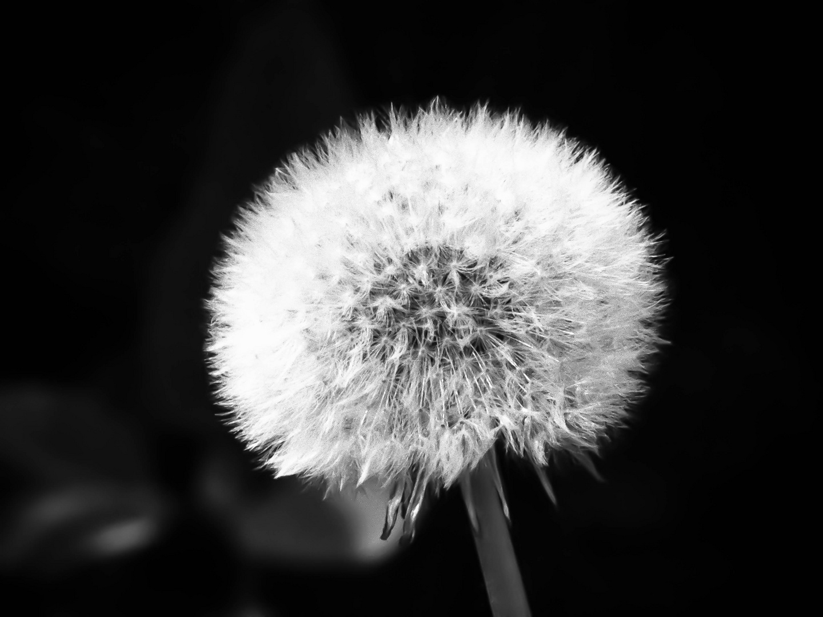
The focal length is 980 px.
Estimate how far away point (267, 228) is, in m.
0.10
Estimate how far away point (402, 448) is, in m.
0.09
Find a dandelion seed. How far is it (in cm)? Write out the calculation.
Position in the image: (435, 304)
Endpoints: (211, 356), (656, 251)
Size in pixels = √((656 - 211)² + (356 - 251)²) = 457 px
True size ≈ 4.4 cm
Depth = focal length × true size / size in pixels = 980 × 4.4 / 457 = 9.4 cm
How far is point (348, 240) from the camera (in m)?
0.09
